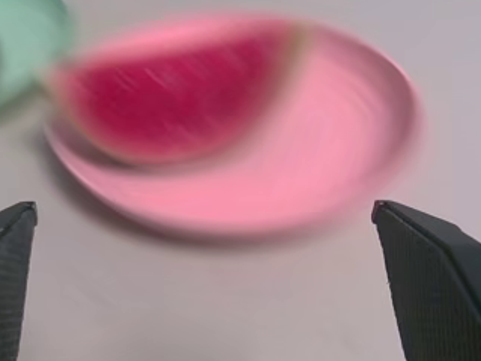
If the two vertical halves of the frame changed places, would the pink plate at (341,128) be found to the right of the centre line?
no
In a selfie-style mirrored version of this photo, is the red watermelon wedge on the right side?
yes
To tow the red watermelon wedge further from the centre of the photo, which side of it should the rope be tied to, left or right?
left
